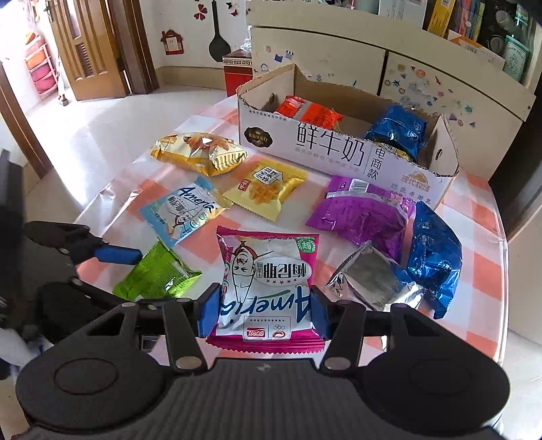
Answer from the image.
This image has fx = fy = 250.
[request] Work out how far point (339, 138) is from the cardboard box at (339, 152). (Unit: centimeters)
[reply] Just about 2.0 centimetres.
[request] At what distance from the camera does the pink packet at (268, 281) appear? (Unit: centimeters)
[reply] I'd estimate 13.6 centimetres.
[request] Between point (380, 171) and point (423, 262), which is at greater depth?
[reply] Point (380, 171) is deeper.
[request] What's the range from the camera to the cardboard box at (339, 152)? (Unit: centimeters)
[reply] The camera is 27.5 centimetres from the cardboard box at (339, 152).
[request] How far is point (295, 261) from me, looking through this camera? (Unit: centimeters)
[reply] Roughly 14.2 centimetres from the viewpoint.
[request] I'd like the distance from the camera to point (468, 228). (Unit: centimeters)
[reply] Looks like 26.2 centimetres.
